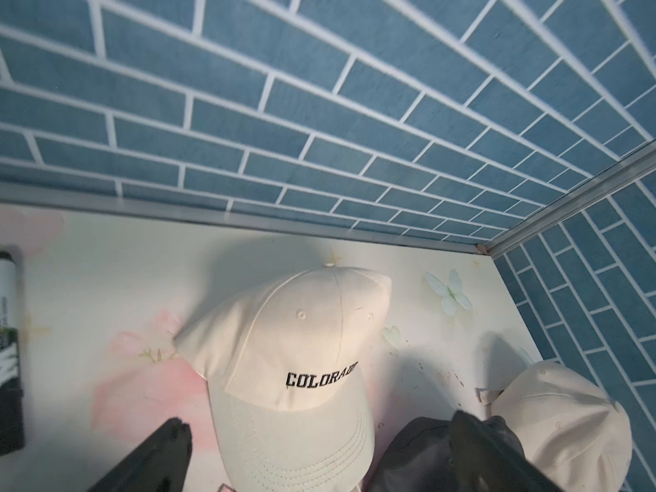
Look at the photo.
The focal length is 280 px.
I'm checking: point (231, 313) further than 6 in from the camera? Yes.
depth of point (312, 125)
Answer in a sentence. The distance from the camera to point (312, 125) is 11.4 in.
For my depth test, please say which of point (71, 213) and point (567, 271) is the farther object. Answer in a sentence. Out of point (71, 213) and point (567, 271), the one further from the camera is point (567, 271).
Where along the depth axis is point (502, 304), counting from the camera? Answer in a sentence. In camera coordinates, point (502, 304) has a depth of 23.2 in.
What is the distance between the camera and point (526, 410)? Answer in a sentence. Point (526, 410) lies at roughly 14.8 in from the camera.
